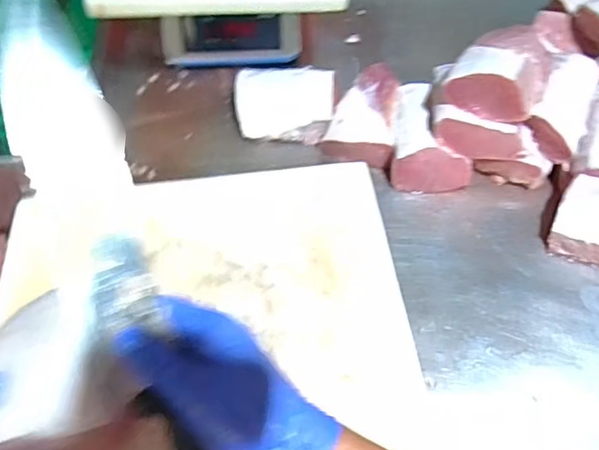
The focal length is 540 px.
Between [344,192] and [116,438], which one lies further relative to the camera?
[344,192]

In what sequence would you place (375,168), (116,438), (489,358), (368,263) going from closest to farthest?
(116,438) < (368,263) < (489,358) < (375,168)

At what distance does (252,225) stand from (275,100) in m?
0.344

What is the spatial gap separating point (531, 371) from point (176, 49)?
2.400 ft

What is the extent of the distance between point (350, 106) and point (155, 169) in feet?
1.034

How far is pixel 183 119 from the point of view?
0.896m

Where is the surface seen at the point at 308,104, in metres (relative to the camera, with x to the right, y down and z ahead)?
(0.014, -0.191, 0.855)

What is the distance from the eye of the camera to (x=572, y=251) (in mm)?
741

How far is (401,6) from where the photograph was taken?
46.37 inches

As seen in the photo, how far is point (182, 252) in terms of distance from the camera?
540mm

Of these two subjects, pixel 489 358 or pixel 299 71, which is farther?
pixel 299 71

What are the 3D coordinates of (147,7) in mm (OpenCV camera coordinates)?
(-233, -334, 830)

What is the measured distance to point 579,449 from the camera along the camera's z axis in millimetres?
610

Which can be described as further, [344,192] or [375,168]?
[375,168]

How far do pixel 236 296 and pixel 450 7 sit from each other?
37.63 inches

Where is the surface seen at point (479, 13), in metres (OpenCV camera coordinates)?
(0.399, -0.469, 1.203)

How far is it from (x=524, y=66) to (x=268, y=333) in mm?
512

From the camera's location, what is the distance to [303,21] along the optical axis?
0.980 m

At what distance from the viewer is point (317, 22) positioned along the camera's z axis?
39.62 inches

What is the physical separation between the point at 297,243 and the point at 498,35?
0.491 metres

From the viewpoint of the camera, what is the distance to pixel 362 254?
1.760 ft

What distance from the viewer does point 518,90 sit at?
0.705 metres

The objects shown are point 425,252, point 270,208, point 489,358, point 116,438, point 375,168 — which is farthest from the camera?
point 375,168
